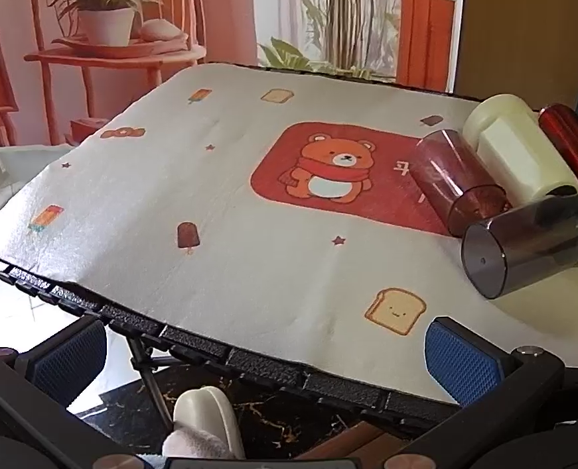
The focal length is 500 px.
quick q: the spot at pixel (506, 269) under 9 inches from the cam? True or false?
False
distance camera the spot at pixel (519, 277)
About 14.6 inches
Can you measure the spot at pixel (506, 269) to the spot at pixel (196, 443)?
About 20.1 inches
